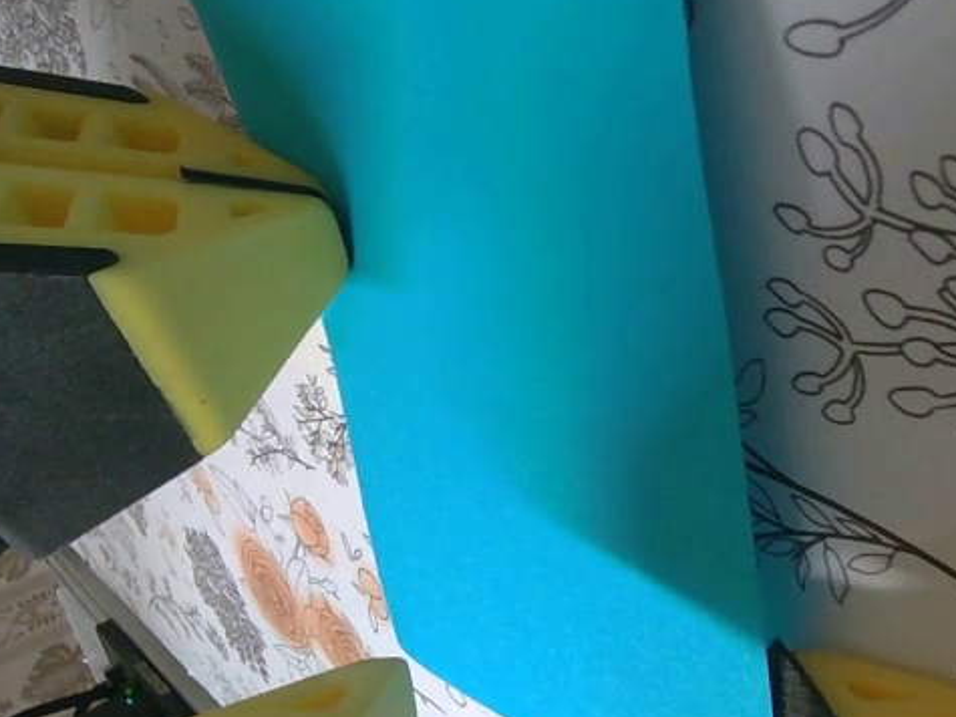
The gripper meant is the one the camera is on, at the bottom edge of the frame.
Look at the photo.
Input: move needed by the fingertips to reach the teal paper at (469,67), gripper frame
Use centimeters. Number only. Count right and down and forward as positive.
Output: (-1.5, -6.7, 3.4)
